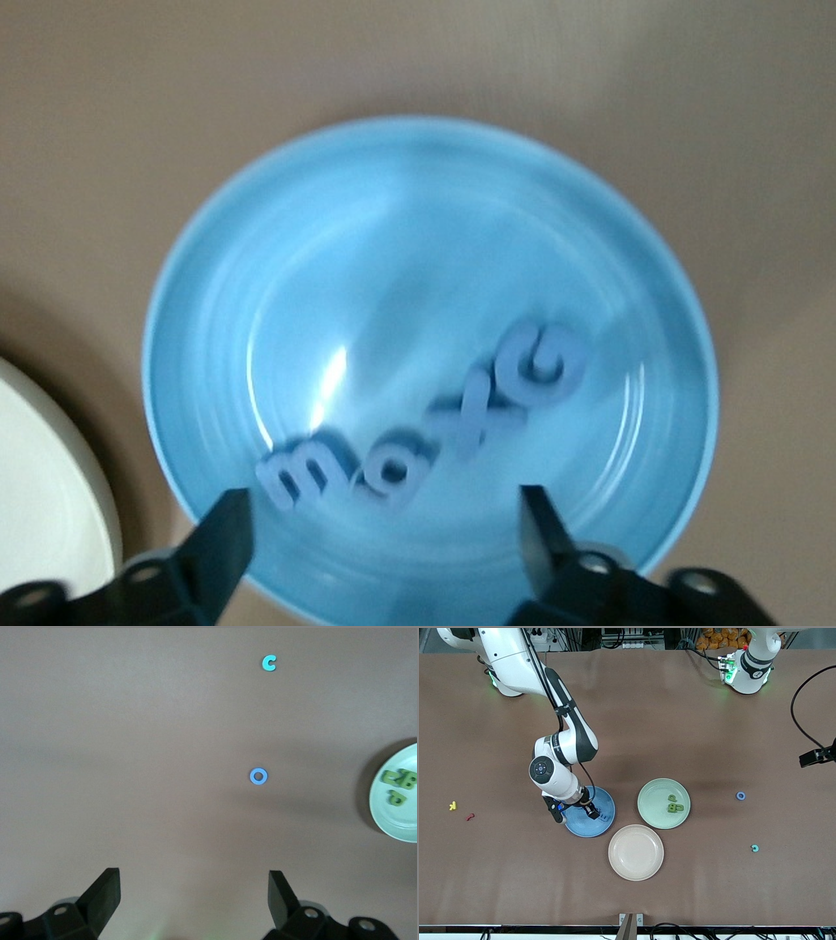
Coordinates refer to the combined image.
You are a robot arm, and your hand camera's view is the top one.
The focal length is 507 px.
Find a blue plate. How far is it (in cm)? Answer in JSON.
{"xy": [431, 235], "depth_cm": 17.7}
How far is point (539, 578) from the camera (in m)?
0.12
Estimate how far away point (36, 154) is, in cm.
19.4
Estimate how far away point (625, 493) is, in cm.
18.7
